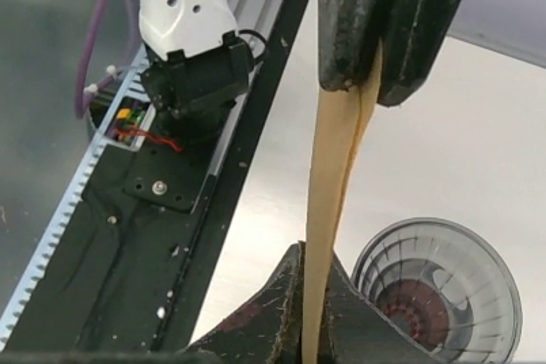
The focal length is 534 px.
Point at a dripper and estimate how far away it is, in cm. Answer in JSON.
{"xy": [439, 291], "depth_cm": 36.3}
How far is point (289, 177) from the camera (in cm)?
56.4
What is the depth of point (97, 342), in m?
0.454
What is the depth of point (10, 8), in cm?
58.2
